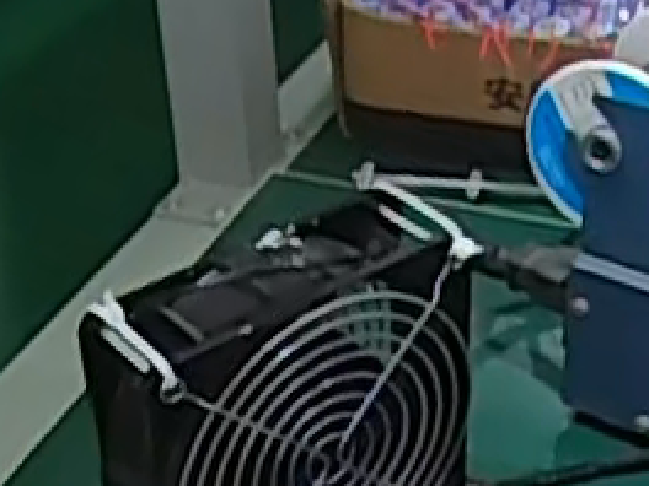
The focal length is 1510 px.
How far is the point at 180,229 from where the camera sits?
28.05 inches

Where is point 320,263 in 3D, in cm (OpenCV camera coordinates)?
(-0.1, 0.6, 44.8)

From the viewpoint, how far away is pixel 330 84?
2.496ft

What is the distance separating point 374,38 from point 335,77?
0.037 m

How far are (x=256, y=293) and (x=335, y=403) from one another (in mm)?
47

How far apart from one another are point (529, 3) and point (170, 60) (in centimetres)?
17.2

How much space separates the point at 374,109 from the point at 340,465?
32.0 cm

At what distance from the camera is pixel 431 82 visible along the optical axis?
2.399 ft

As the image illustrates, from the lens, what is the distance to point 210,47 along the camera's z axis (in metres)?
0.703

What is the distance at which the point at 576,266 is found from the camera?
0.543m

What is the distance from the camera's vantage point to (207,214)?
28.07 inches

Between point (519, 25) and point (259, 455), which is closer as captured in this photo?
point (259, 455)

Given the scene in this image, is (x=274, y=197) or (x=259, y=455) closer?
(x=259, y=455)

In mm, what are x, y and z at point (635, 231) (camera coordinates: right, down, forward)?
(106, -4, 526)

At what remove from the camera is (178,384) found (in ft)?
1.353

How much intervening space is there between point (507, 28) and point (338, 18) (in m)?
0.087

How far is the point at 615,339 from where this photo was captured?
0.541 meters

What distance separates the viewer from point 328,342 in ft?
1.464

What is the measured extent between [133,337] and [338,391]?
73 millimetres

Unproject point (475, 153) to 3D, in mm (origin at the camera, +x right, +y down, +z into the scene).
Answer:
(75, -45, 762)

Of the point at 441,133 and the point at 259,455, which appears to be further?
the point at 441,133
